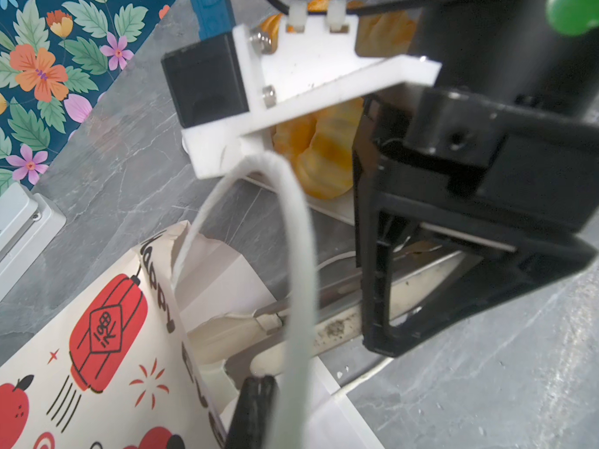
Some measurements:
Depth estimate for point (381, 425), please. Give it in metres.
0.211 m
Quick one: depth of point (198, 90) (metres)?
0.101 m
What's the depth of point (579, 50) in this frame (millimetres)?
81 mm
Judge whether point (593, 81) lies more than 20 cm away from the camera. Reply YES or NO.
NO
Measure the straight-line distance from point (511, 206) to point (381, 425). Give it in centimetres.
18.6 cm
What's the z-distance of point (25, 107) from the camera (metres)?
0.414 m
